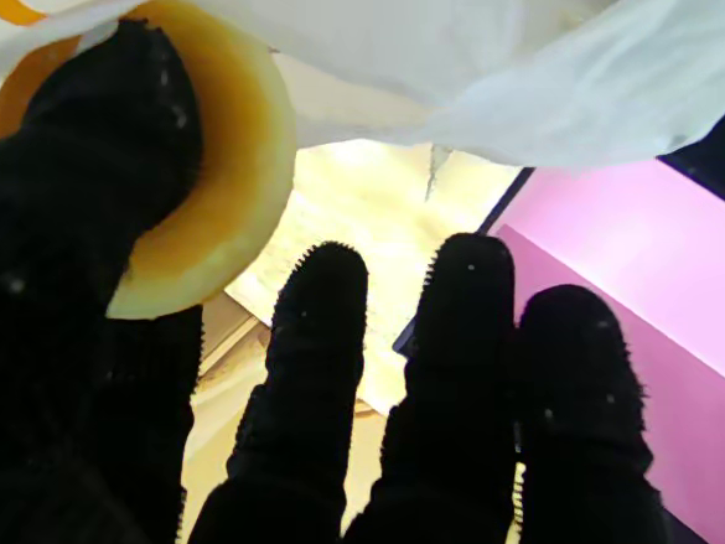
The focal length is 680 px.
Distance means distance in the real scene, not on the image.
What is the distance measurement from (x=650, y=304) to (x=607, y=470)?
168mm

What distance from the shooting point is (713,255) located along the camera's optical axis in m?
0.24

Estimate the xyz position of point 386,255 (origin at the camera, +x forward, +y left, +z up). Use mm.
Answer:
(352, -9, 8)

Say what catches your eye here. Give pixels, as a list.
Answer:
- donut [218, 160]

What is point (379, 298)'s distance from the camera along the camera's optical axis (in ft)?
1.26

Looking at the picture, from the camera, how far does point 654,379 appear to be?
269 mm

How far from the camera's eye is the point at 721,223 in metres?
0.23

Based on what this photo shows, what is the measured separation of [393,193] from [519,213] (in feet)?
0.20

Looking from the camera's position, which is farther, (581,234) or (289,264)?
(289,264)

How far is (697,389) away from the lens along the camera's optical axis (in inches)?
10.66

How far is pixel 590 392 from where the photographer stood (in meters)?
0.12

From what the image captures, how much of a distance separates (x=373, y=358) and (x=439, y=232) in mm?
137

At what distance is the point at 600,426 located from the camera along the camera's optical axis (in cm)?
11.9

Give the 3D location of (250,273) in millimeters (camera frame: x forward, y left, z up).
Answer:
(456, 77, -1)

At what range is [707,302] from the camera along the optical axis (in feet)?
0.85

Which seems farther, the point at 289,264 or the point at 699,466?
the point at 289,264

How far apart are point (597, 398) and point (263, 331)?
412mm
